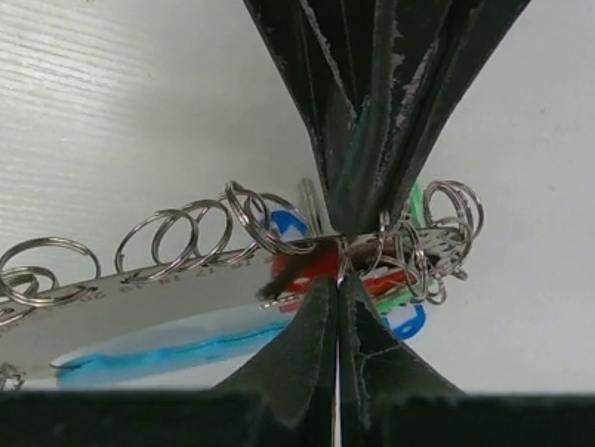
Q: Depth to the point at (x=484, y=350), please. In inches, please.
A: around 12in
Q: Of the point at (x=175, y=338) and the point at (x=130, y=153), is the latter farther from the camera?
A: yep
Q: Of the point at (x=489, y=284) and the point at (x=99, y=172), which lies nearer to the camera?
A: the point at (x=99, y=172)
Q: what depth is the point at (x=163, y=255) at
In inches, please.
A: around 10in
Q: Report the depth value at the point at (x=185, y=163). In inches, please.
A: around 10in
